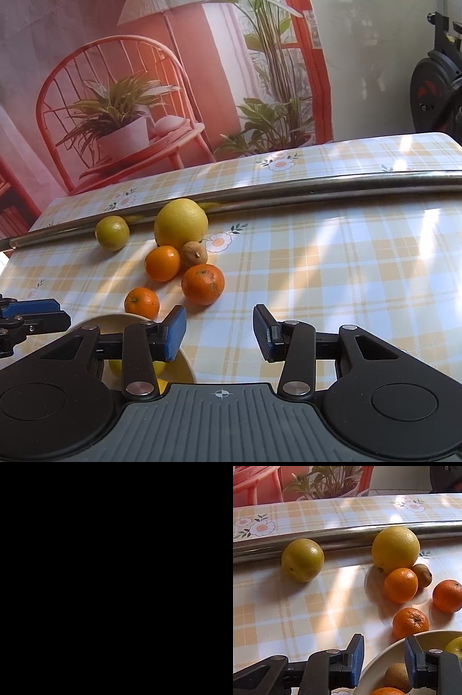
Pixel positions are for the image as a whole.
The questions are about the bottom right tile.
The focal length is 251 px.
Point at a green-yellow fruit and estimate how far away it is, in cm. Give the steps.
Position in the image: (302, 559)
Edges: (287, 575), (318, 544)
Size in pixels = sqrt((318 - 287)^2 + (575 - 544)^2) = 44 px
True size ≈ 4.6 cm
Depth = focal length * true size / size in pixels = 251 * 4.6 / 44 = 26.2 cm
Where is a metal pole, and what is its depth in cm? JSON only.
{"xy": [454, 529], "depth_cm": 36.6}
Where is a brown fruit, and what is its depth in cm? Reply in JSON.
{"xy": [398, 677], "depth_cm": 18.5}
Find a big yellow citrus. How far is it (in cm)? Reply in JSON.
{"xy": [395, 549], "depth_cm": 27.4}
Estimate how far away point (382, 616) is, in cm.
25.9
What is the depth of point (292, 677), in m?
0.090
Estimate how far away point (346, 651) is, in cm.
11.3
